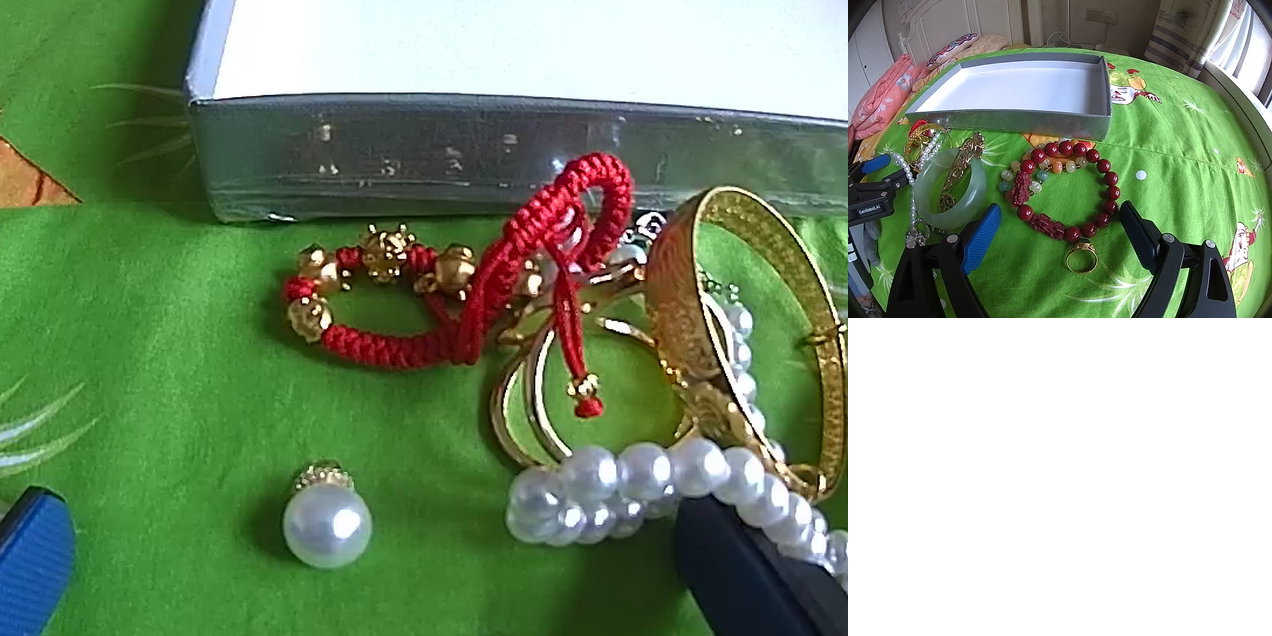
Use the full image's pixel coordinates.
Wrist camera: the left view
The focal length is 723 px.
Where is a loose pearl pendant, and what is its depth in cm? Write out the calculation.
Pixel: (328, 525)
Opposite edges: (284, 540), (362, 497)
Apparent size = √((362 − 284)² + (540 − 497)²) = 89 px
Actual size ≈ 1.4 cm
Depth = focal length × actual size ÷ apparent size = 723 × 1.4 ÷ 89 = 11.4 cm
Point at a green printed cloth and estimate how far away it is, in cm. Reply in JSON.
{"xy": [165, 343], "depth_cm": 13.5}
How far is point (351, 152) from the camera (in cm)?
13.4
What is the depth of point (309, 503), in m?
0.107
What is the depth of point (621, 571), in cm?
10.9
